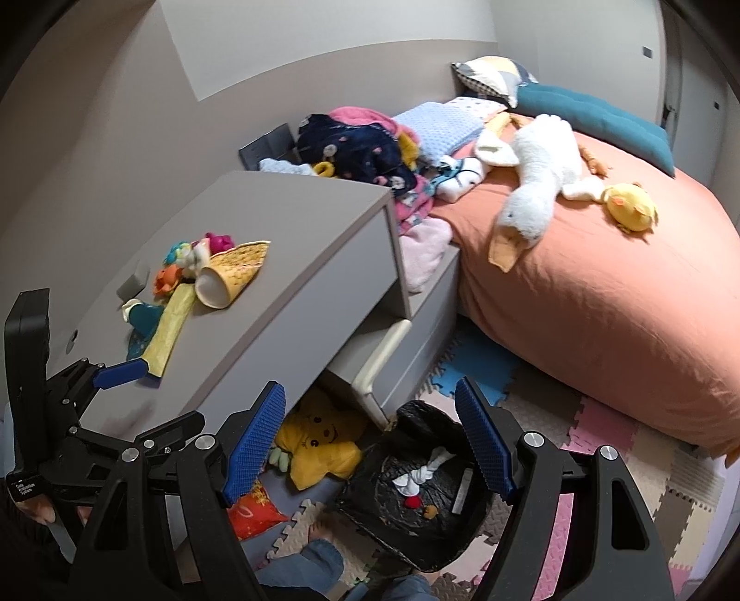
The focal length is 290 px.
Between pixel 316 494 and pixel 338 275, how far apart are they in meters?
0.79

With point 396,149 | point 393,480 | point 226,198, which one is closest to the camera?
point 226,198

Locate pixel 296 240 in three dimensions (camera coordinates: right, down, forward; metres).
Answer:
(-0.092, -0.089, 0.343)

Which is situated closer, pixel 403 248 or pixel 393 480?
pixel 403 248

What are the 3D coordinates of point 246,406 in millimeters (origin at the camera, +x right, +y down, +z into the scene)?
(-151, 118, 313)

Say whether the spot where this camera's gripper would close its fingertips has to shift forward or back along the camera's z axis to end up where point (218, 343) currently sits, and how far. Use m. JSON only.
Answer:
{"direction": "forward", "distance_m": 0.141}

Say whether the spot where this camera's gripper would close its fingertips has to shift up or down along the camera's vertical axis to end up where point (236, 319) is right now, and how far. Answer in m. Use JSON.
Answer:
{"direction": "up", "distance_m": 0.027}

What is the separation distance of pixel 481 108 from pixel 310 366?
4.689 ft

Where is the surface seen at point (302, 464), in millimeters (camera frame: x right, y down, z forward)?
(-206, 470, 759)

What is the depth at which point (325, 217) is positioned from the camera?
14.20 inches

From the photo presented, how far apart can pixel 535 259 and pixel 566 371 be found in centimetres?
40.6

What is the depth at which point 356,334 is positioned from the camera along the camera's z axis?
0.63 metres

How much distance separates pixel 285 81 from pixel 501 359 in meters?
1.15

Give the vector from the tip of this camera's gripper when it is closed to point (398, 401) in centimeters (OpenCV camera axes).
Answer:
(8.7, 23.9, 69.6)

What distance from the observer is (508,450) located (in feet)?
0.23

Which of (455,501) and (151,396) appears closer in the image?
(151,396)

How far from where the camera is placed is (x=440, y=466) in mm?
753

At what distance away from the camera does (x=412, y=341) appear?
27.51 inches

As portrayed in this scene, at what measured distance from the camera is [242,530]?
2.204 ft

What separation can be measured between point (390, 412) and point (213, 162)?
2.765 feet

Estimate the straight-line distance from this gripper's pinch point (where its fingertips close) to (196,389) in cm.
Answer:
21.4

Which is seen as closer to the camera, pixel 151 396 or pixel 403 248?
pixel 151 396

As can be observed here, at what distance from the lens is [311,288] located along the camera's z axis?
13.09 inches

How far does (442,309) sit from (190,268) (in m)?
0.67

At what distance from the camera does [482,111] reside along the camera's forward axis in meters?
1.04

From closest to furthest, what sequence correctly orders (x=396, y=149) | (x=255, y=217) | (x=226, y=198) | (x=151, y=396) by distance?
(x=151, y=396)
(x=255, y=217)
(x=226, y=198)
(x=396, y=149)

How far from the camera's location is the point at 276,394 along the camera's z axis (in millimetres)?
109
